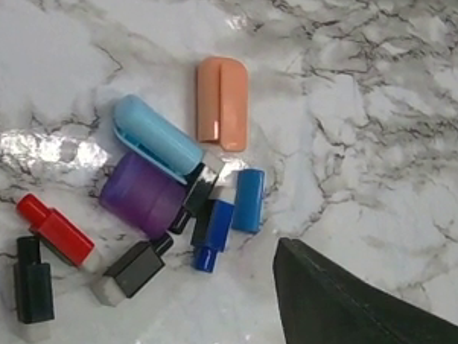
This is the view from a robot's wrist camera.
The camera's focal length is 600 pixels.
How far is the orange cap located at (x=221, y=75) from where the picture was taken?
10.7 in
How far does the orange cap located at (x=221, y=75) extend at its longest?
1.6 in
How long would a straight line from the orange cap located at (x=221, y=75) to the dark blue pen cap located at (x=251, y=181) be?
2.1 in
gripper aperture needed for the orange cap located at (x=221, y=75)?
0.9 in
